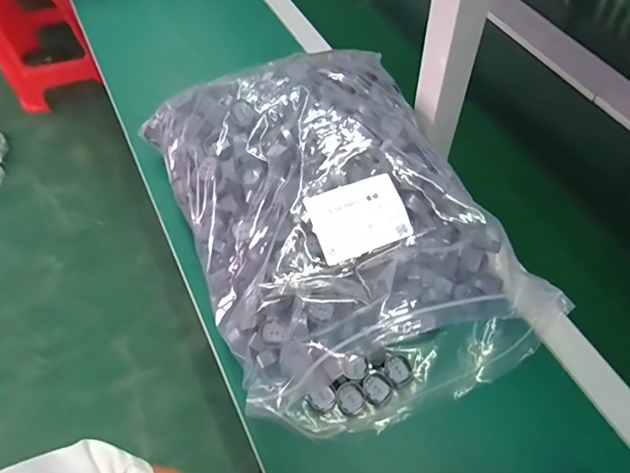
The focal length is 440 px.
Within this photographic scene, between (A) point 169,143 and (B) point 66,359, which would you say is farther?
(B) point 66,359

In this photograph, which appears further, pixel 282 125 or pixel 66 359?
pixel 66 359

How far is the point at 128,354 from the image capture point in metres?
1.168

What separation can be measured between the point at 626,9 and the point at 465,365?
3.160ft

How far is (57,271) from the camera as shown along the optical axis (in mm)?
1260

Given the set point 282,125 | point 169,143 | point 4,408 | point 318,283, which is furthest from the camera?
point 4,408

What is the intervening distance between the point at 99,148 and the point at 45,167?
0.578ft

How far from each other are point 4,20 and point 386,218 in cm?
175.2

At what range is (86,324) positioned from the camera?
1206 millimetres

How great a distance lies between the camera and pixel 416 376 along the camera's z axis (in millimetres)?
422

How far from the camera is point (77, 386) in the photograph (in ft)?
3.749

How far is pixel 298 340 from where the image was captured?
414mm

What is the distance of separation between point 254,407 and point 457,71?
361mm

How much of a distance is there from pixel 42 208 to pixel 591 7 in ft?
5.106

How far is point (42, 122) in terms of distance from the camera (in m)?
1.600

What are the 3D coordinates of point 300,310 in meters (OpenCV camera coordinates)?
(-0.012, 0.069, 0.419)

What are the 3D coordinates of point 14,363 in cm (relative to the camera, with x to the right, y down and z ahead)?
(-71.7, 30.6, 116.8)

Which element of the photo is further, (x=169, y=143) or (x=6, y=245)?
(x=6, y=245)

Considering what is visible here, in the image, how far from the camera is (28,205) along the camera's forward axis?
139.6 cm

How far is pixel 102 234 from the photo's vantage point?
51.25 inches

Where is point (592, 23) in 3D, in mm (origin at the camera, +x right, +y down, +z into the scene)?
(668, -512, 988)

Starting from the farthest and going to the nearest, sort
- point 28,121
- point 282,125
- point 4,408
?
point 28,121 > point 4,408 > point 282,125

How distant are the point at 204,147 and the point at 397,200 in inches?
8.11
